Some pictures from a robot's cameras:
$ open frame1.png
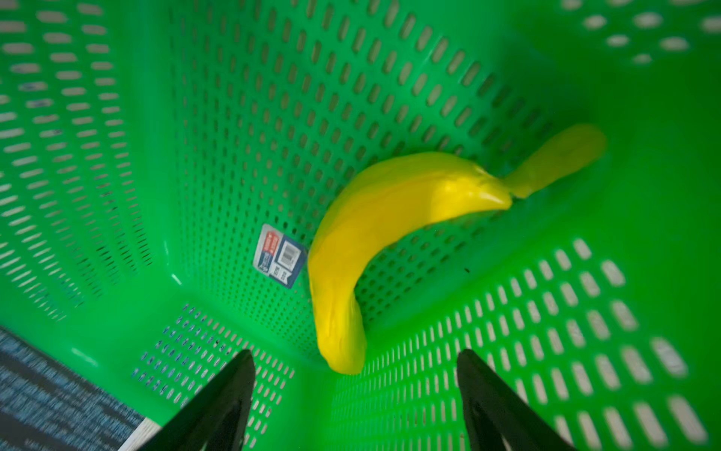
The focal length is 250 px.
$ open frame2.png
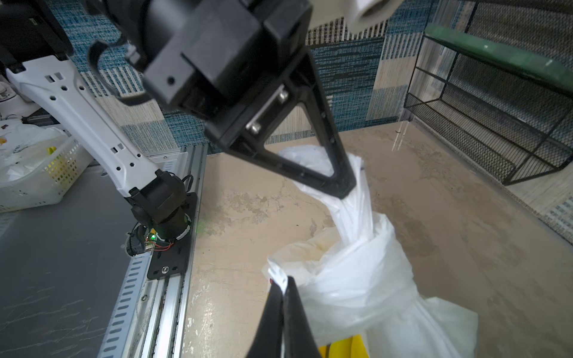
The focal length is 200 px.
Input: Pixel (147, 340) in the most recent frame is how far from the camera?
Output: 32.5 centimetres.
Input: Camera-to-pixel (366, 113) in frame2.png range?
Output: 73.4 centimetres.
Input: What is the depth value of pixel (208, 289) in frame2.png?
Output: 37.2 centimetres.
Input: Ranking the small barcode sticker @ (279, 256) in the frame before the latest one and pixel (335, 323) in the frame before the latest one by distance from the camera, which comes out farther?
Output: The small barcode sticker @ (279, 256) in the frame before the latest one.
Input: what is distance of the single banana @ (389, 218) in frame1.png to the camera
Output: 11.6 centimetres.
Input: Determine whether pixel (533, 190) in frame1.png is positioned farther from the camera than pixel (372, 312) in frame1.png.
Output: No.
